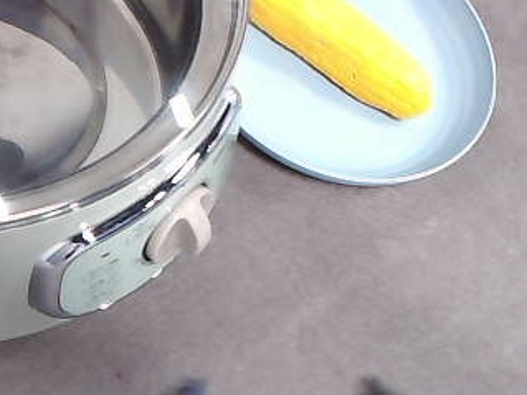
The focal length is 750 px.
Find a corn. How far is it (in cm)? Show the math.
Location: (296, 7)
Endpoints: (319, 70), (362, 14)
Apparent size = √((362 − 319)² + (70 − 14)²) = 71 px
Physical size ≈ 4.1 cm
Distance from the camera = focal length × physical size / apparent size = 750 × 4.1 / 71 = 43.3 cm
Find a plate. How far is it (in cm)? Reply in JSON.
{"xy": [296, 114], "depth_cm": 45.3}
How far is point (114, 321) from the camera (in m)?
0.381
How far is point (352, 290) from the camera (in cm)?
42.1
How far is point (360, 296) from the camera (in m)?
0.420
